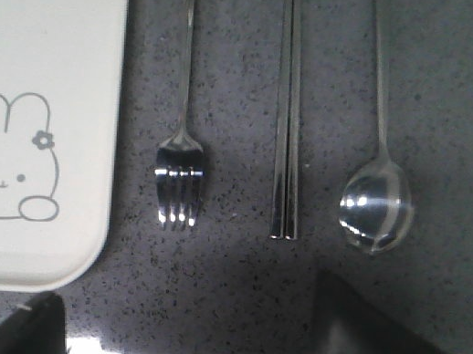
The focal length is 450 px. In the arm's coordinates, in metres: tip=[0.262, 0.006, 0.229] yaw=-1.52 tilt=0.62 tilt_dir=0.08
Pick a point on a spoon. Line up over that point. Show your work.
Spoon: at (375, 216)
Spot straight below the gripper: (198, 319)
Error right in the picture ≈ 0.093 m
Error up in the picture ≈ 0.049 m
Picture right, in the arm's axes = (cos(yaw), sin(yaw)) = (cos(-1.52), sin(-1.52)) = (0.051, -0.999)
Picture up, in the arm's axes = (-sin(yaw), cos(yaw)) = (0.999, 0.051)
Move = error right * picture right + error up * picture up = 0.093 * (0.051, -0.999) + 0.049 * (0.999, 0.051) = (0.054, -0.090) m
Goal = tip + move = (0.262, 0.006) + (0.054, -0.090) = (0.316, -0.084) m
Distance to move = sqrt(0.054^2 + (-0.090)^2) = 0.105 m
Lined up before the move (within 0.02 m)? 0.105 >= 0.02, so no
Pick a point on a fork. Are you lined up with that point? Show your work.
Fork: at (181, 155)
Spot straight below the gripper: (198, 319)
Error right in the picture ≈ -0.007 m
Error up in the picture ≈ 0.084 m
Picture right, in the arm's axes = (cos(yaw), sin(yaw)) = (cos(-1.52), sin(-1.52)) = (0.051, -0.999)
Picture up, in the arm's axes = (-sin(yaw), cos(yaw)) = (0.999, 0.051)
Move = error right * picture right + error up * picture up = -0.007 * (0.051, -0.999) + 0.084 * (0.999, 0.051) = (0.084, 0.011) m
Goal = tip + move = (0.262, 0.006) + (0.084, 0.011) = (0.346, 0.017) m
Distance to move = sqrt(0.084^2 + 0.011^2) = 0.085 m
Lined up (within 0.02 m)? 0.085 >= 0.02, so no
